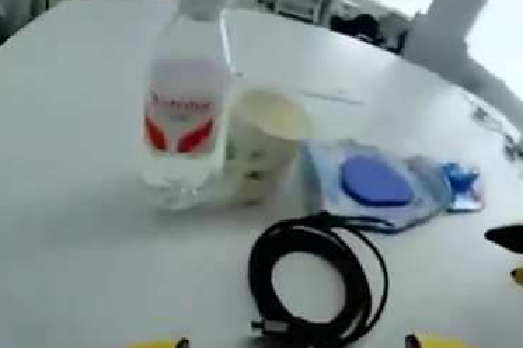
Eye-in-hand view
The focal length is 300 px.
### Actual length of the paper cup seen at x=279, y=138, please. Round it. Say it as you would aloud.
ten centimetres

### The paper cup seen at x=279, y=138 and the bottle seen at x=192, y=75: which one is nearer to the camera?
the bottle

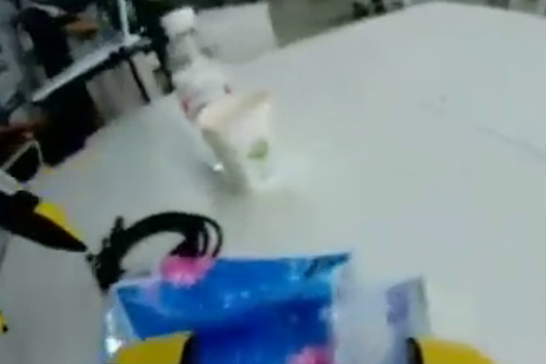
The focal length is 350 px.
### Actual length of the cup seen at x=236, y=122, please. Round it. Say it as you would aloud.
nine centimetres

